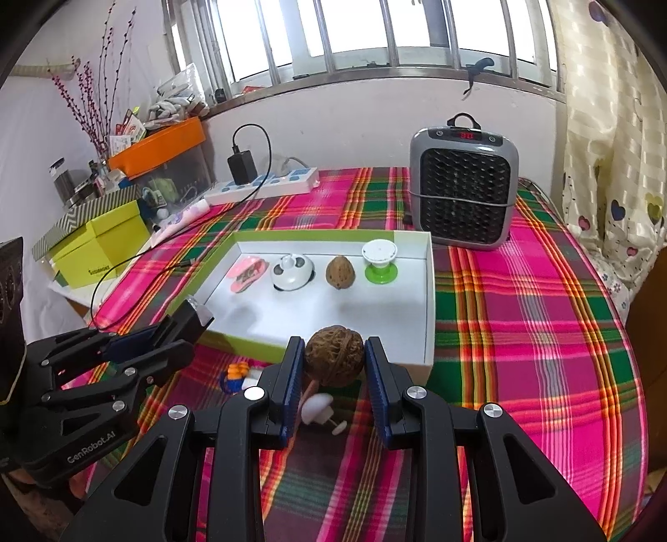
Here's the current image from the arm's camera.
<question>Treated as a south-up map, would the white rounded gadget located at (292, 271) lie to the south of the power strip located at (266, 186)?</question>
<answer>no</answer>
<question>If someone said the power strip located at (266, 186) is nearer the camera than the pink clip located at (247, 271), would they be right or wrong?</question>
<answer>wrong</answer>
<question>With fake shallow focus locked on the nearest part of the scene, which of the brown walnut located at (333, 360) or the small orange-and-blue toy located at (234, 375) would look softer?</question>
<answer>the small orange-and-blue toy</answer>
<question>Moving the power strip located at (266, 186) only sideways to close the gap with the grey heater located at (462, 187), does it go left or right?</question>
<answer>right</answer>
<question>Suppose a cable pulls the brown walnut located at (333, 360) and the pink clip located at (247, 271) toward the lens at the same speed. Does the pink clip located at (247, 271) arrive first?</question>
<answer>no</answer>
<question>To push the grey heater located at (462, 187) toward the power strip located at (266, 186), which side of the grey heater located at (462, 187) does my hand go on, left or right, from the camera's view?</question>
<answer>right</answer>
